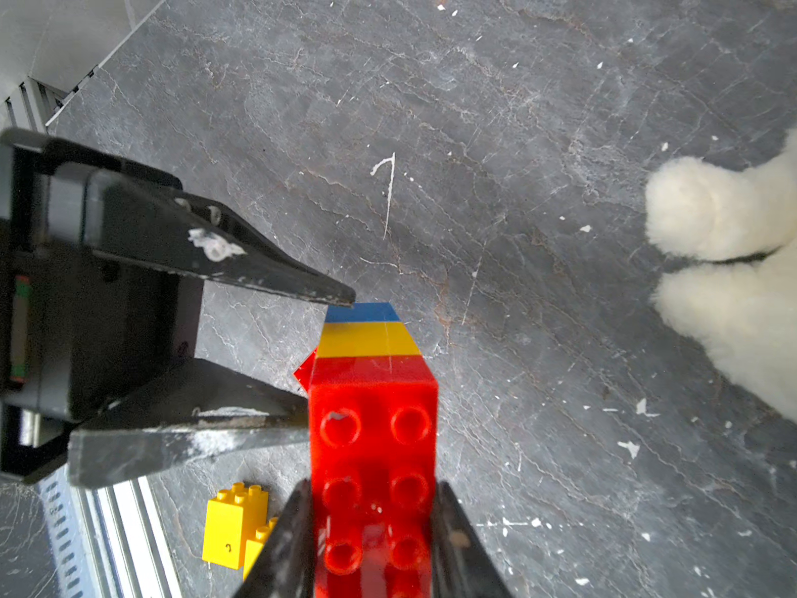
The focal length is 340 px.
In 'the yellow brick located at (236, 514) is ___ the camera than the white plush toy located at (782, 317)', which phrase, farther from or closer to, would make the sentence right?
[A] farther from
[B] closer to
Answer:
[A]
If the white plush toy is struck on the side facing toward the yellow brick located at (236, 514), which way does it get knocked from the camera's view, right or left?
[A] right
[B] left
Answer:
[A]
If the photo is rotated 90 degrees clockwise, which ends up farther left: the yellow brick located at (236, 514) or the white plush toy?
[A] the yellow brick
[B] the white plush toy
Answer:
[A]
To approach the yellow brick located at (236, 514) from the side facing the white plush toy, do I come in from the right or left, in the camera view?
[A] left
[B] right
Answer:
[B]
